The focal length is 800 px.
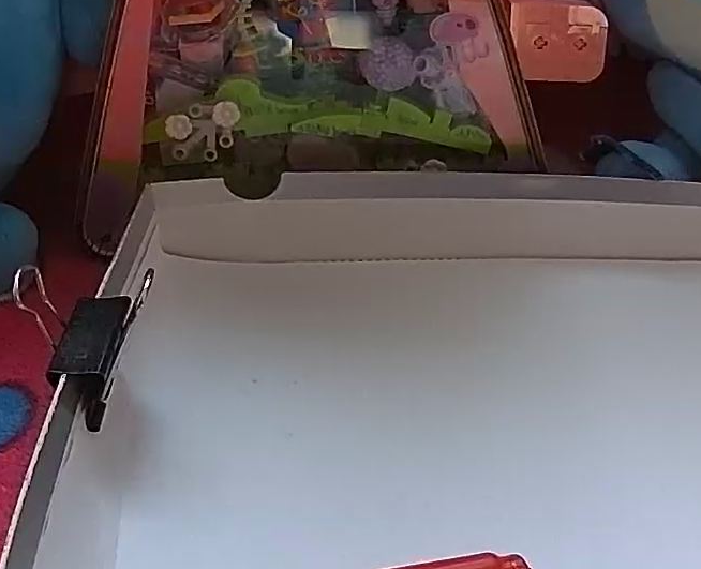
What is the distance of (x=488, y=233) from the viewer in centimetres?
28.4

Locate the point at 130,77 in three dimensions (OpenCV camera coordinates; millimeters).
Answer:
(-77, -75, 272)

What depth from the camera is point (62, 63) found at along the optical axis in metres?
0.28

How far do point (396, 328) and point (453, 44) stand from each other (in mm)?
102

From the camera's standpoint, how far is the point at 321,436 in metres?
0.21

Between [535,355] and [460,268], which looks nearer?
[535,355]

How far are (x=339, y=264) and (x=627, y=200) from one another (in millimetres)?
107

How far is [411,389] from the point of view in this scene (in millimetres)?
229

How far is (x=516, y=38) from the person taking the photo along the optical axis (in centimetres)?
29.5

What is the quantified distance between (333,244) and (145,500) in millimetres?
124

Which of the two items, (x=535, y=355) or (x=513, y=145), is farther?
(x=513, y=145)

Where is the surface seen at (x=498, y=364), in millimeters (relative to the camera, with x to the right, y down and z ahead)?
(45, 24, 238)

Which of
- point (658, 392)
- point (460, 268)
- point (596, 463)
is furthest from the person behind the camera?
point (460, 268)

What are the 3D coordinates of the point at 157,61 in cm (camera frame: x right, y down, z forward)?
(-6.9, -8.1, 27.5)

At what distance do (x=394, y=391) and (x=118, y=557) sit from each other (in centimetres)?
9.2

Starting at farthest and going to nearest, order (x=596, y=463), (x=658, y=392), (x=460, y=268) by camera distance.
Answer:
1. (x=460, y=268)
2. (x=658, y=392)
3. (x=596, y=463)

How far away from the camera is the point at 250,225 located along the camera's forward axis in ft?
0.92

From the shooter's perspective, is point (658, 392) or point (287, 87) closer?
point (658, 392)

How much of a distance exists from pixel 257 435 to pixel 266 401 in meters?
0.01

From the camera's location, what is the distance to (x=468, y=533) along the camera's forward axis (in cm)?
18.5

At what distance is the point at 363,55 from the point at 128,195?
10.0 cm

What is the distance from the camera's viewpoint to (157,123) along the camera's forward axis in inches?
11.15

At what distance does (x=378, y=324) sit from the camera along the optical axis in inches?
10.02
